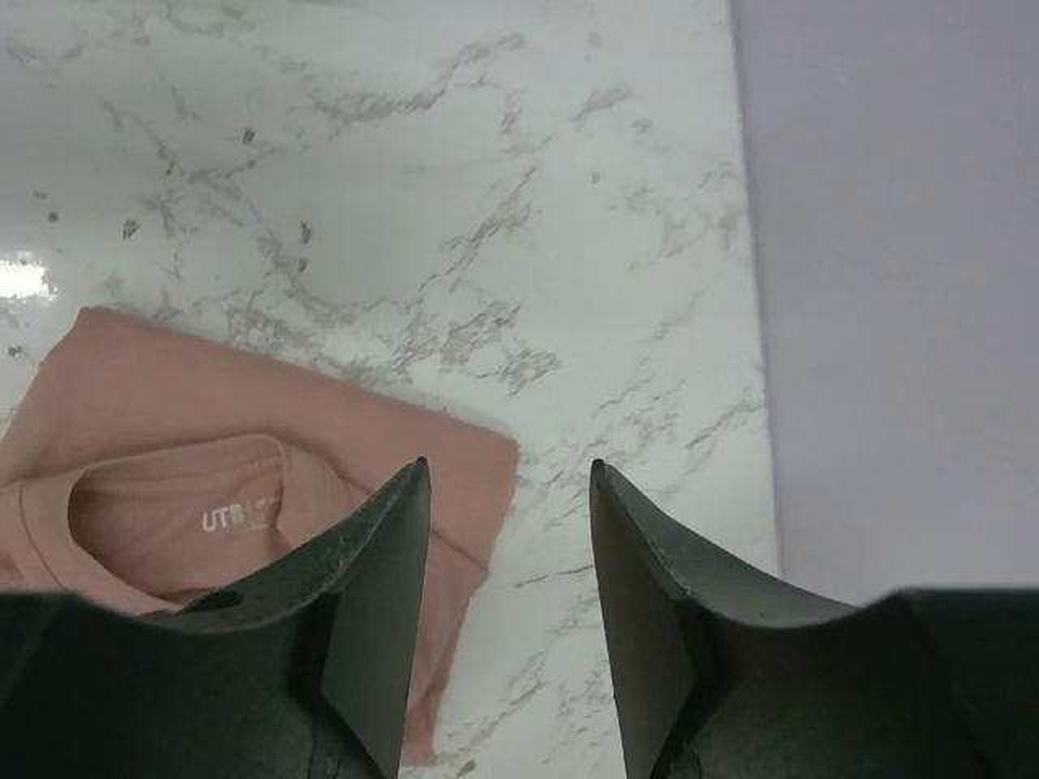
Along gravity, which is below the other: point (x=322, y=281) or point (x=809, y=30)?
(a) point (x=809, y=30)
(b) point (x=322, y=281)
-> b
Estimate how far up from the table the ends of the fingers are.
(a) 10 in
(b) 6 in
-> a
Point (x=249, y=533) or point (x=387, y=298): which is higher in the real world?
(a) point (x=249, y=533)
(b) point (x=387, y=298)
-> a
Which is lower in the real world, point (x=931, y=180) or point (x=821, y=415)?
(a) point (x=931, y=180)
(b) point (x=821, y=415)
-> b
